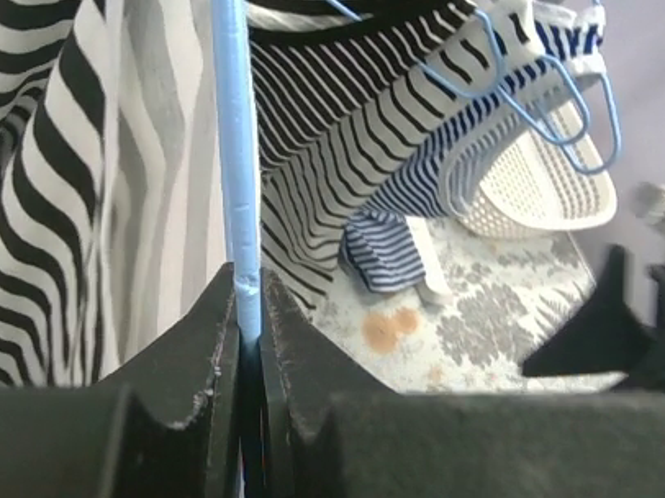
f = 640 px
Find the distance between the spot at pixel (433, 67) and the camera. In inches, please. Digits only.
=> 16.6
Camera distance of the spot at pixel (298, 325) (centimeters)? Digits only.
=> 10.4
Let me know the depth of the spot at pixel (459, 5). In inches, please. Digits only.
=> 15.0
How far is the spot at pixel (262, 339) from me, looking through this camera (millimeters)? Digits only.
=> 110
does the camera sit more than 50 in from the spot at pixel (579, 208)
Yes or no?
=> No.
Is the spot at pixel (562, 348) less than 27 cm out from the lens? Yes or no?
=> No.
